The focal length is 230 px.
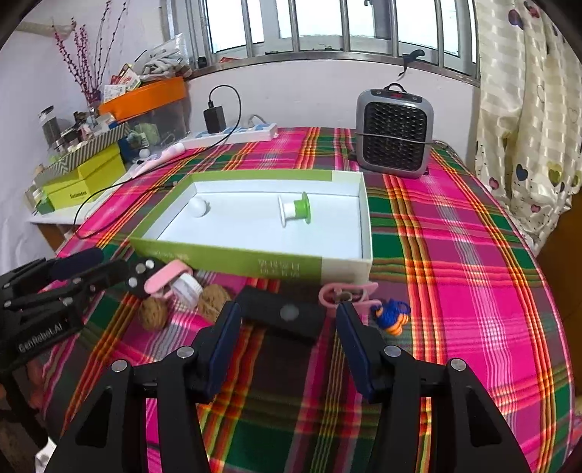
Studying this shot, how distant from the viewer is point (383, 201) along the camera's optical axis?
0.284 meters

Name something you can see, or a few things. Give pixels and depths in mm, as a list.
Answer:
- black block [282,314]: 150 mm

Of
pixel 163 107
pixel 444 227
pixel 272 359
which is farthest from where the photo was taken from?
pixel 163 107

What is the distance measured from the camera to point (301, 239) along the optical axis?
0.770 feet

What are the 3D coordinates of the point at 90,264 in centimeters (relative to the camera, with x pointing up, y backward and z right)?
(-2.2, -15.0, -18.0)

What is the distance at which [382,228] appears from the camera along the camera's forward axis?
241 mm

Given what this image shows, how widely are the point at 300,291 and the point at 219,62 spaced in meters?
0.811

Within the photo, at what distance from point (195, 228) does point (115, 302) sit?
12.9cm

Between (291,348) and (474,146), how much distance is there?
2.581 ft

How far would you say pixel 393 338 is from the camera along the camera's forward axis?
0.149m

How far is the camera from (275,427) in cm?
10.8

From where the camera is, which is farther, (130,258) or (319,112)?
(319,112)

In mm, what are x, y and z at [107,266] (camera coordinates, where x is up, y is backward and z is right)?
(-20, -128, -131)

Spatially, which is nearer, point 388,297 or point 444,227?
point 388,297

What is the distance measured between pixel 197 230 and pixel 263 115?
1.726 feet

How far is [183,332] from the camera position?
16.3 cm

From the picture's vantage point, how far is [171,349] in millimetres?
151

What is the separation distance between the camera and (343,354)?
0.145m
